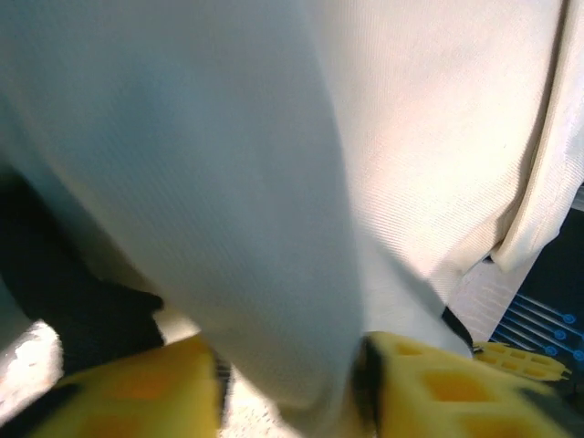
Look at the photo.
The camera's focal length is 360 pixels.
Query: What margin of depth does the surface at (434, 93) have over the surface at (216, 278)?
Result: The distance from the camera to the surface at (434, 93) exceeds that to the surface at (216, 278) by 6.5 cm.
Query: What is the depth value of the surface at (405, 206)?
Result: From the viewpoint of this photo, the surface at (405, 206) is 14.9 cm away.
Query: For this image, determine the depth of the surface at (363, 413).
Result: The depth of the surface at (363, 413) is 8.6 cm.
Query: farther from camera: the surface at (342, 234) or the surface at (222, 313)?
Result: Out of the surface at (342, 234) and the surface at (222, 313), the one further from the camera is the surface at (342, 234).
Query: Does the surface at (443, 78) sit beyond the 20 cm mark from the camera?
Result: no
